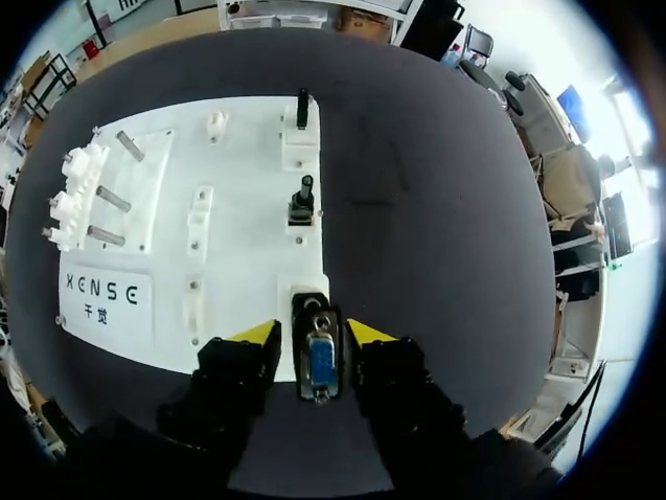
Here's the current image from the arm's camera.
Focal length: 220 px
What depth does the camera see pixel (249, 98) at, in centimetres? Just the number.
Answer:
17.4
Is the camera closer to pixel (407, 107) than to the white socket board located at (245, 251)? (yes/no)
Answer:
No.
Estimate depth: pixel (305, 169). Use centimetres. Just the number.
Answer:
17.0
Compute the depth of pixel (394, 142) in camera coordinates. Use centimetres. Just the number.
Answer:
20.9
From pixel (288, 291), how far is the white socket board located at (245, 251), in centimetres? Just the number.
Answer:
4.2
